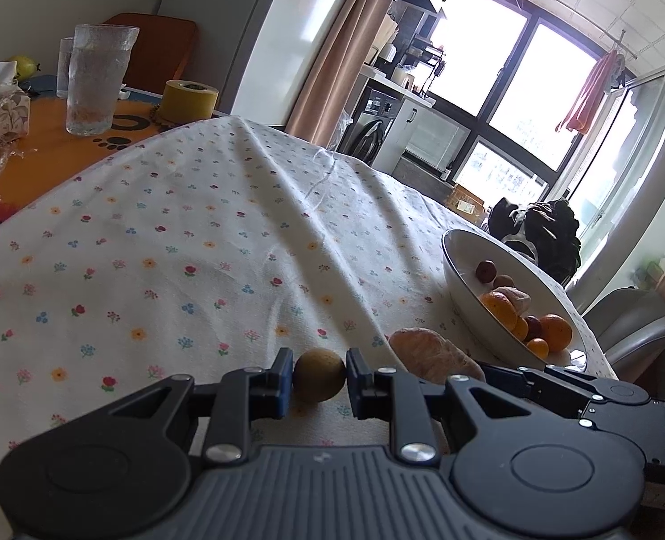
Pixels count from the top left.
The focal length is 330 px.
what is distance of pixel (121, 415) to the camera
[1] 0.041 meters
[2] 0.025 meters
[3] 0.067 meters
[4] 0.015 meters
[3] 0.067 meters
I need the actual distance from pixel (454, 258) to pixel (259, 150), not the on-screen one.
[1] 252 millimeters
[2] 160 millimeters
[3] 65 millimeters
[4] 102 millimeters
[1] 252 millimeters
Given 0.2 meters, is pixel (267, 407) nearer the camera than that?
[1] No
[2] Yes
[2] Yes
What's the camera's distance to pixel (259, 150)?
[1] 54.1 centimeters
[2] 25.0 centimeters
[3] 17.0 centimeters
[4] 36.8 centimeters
[4] 36.8 centimeters
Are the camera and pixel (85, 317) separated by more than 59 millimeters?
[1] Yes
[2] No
[1] Yes
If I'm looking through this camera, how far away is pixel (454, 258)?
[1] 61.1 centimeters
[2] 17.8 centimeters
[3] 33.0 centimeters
[3] 33.0 centimeters
